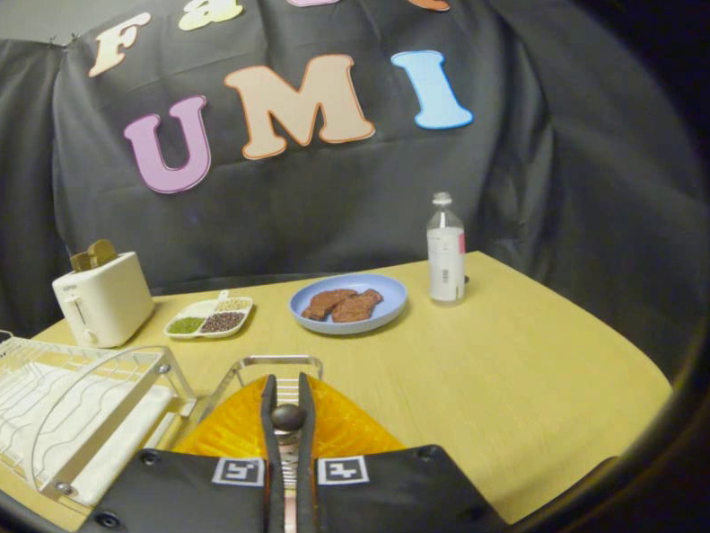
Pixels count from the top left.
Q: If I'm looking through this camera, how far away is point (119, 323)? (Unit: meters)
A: 0.414
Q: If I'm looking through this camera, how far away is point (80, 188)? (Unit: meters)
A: 0.642
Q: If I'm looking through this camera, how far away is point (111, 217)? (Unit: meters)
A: 0.701
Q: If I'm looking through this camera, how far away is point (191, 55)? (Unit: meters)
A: 0.567
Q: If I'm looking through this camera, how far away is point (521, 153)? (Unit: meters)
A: 0.737
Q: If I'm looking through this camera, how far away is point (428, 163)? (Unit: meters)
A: 0.743
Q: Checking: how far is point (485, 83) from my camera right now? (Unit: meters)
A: 0.660
